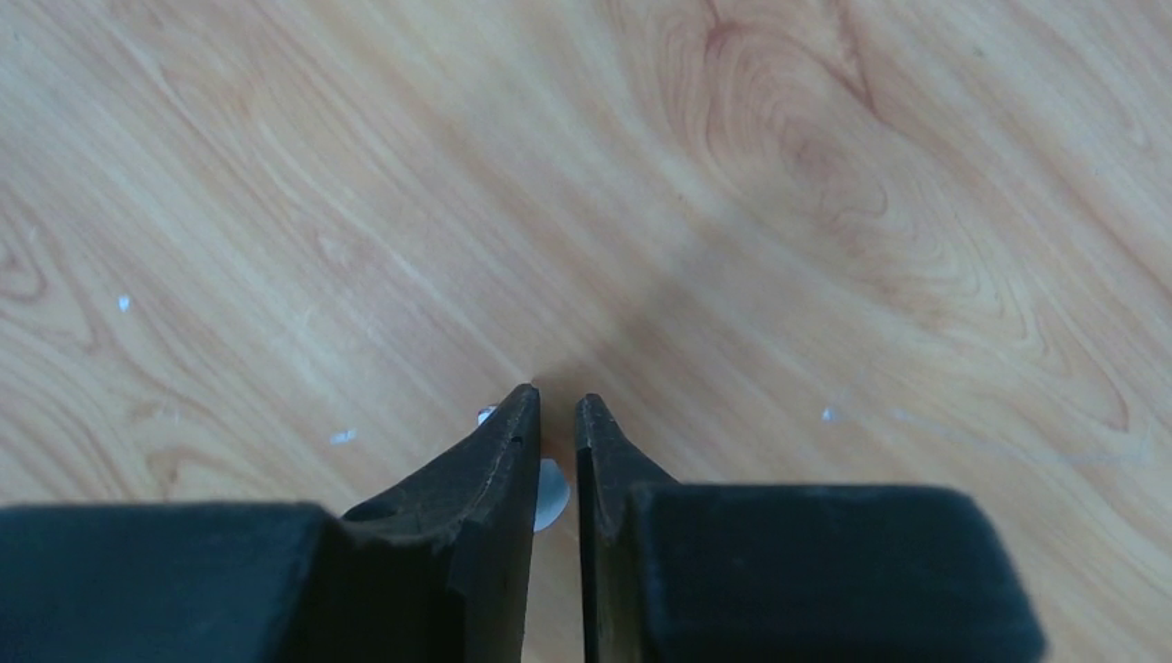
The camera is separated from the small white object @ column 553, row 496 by 0.151 m.
